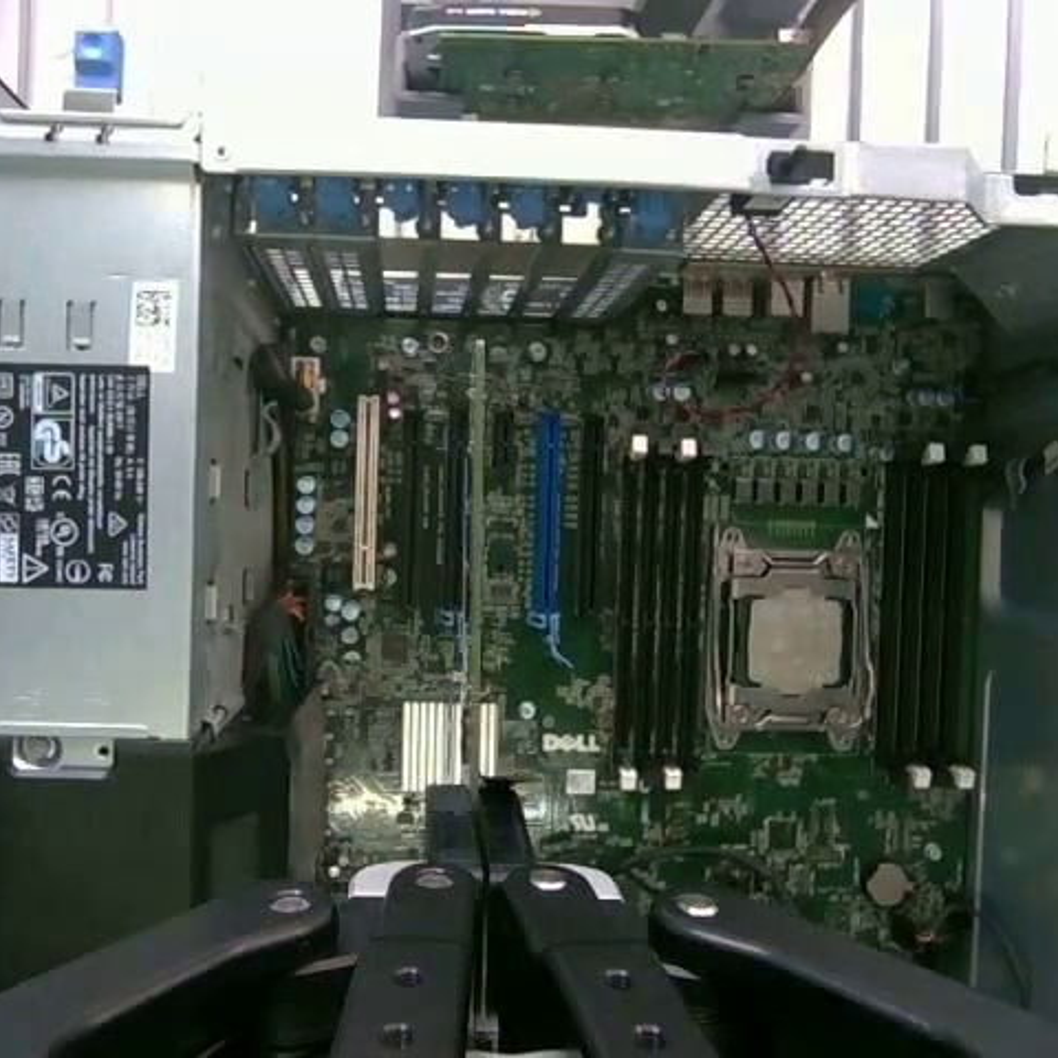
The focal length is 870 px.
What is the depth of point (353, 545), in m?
0.38
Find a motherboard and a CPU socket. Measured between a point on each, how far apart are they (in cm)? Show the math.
Motherboard: pixel (635, 567), depth ≈ 40.0 cm
CPU socket: pixel (792, 666), depth ≈ 39.7 cm
Gap in the image plane ≈ 8.5 cm
Depth gap = 40.0 - 39.7 = 0.3 cm
Straight-line distance = sqrt(gap in the image plane^2 + depth gap^2) = sqrt(8.5^2 + 0.3^2) = 8.5 cm
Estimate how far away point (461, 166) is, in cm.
24.5
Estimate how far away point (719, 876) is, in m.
0.40
